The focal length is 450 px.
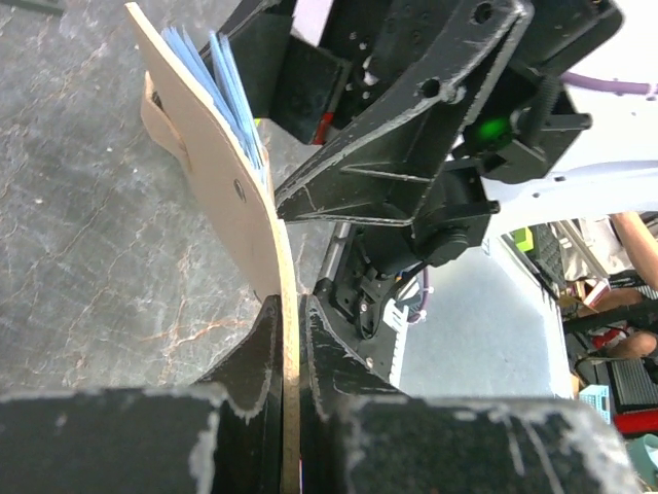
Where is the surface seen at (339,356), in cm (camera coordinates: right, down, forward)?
(0.2, 2.3, 9.2)

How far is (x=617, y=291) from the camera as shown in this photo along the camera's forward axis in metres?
3.312

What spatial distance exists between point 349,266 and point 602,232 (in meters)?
1.130

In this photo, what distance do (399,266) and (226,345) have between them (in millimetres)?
221

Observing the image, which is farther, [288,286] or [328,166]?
[328,166]

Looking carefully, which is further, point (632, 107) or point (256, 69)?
point (632, 107)

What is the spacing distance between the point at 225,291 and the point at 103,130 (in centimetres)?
15.7

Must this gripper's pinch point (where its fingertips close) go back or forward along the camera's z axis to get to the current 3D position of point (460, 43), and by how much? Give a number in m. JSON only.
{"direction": "forward", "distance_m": 0.027}

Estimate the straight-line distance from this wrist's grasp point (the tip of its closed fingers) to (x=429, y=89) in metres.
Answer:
0.101

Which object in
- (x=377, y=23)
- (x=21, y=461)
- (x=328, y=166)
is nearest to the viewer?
(x=21, y=461)

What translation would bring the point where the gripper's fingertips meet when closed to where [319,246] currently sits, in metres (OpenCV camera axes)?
(0.001, -0.020, 0.319)

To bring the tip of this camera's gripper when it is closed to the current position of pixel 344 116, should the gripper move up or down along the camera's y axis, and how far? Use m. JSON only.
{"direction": "up", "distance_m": 0.093}

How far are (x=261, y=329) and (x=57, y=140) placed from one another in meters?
0.276

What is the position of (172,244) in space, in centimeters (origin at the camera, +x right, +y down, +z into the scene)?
(-12.1, -0.2, 33.6)

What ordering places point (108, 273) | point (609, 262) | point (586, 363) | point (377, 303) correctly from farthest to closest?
point (586, 363)
point (609, 262)
point (377, 303)
point (108, 273)

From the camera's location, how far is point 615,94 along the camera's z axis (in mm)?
333

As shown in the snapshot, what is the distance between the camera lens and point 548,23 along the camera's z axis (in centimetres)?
24.3

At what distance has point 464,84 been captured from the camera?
0.186m

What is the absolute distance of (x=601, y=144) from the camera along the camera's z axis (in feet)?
1.156

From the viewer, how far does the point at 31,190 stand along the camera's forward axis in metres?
0.273

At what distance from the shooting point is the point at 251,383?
0.251 feet

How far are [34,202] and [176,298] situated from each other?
4.44 inches

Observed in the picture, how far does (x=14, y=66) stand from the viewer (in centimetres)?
29.6

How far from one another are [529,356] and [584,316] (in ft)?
10.029

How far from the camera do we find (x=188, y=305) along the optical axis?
0.326m

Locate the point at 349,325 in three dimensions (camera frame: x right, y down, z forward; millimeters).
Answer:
(19, 79, 449)
